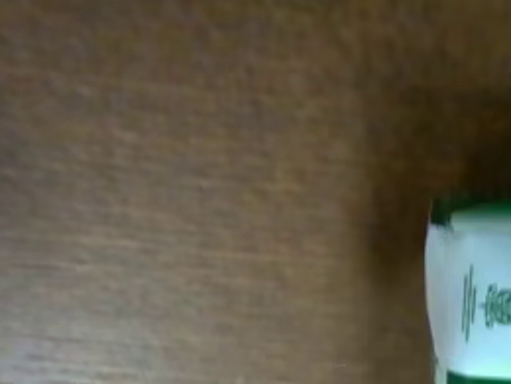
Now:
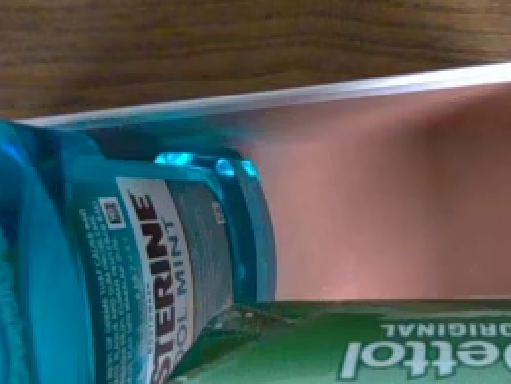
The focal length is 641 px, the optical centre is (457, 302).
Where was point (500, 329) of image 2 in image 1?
moved
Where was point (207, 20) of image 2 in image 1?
out of view
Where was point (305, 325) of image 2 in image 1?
on the gripper
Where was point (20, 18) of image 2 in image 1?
out of view
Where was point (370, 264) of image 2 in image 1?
out of view
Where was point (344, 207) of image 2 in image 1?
out of view
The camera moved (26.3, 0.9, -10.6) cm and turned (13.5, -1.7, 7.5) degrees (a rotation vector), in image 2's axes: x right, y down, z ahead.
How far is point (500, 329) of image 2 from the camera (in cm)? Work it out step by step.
Match in image 1: it moved, so can't triangulate
Estimated depth: about 6.8 cm
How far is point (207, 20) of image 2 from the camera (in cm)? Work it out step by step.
Match in image 1: out of view, so can't triangulate
Estimated depth: about 21.5 cm
